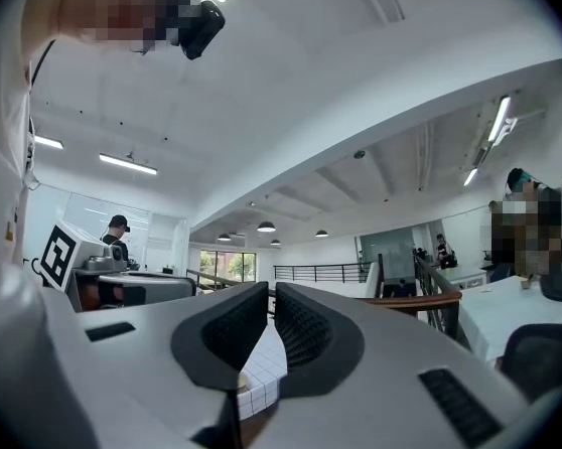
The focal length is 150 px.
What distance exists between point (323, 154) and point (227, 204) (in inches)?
63.67

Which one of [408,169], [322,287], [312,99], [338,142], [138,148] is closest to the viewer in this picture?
[338,142]

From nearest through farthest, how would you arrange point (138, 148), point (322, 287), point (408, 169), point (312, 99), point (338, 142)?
point (338, 142) → point (312, 99) → point (138, 148) → point (408, 169) → point (322, 287)

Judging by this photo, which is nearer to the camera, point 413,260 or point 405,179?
point 405,179

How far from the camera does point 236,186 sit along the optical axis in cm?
205.6

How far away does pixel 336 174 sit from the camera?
3.932 meters

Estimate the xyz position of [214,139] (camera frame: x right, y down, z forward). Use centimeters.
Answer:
(-128.7, -162.1, 248.9)

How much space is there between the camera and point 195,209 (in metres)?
3.550

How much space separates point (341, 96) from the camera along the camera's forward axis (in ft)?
3.133

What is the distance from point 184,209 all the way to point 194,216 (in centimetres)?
33.7

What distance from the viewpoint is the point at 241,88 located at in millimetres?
1612

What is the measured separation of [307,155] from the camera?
3.896 feet

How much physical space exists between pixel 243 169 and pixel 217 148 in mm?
1333

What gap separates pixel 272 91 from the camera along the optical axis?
1.680m

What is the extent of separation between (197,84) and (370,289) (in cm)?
602.9

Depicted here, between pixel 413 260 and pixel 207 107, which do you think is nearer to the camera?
pixel 207 107

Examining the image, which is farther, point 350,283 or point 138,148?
point 350,283

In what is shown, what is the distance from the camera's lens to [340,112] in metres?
0.965

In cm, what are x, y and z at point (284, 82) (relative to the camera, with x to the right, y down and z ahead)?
(6.5, -190.2, 153.5)

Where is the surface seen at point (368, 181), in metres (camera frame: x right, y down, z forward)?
(2.689, -1.270, 4.196)

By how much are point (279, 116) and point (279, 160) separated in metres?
0.626

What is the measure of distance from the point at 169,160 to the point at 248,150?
7.567 feet

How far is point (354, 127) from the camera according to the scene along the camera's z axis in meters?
0.896
